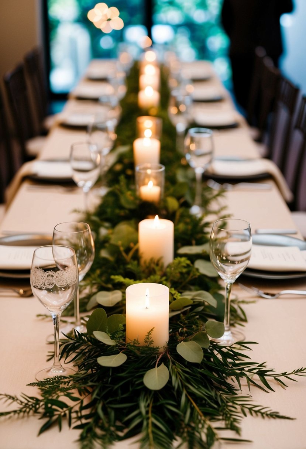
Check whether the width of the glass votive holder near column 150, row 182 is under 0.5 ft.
Yes.

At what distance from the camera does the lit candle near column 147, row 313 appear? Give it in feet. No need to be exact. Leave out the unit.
5

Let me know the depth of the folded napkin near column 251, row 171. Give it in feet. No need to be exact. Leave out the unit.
8

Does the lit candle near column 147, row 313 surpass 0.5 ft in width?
No.

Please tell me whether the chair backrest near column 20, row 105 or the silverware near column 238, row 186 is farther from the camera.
chair backrest

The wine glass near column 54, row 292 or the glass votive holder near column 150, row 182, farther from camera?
glass votive holder

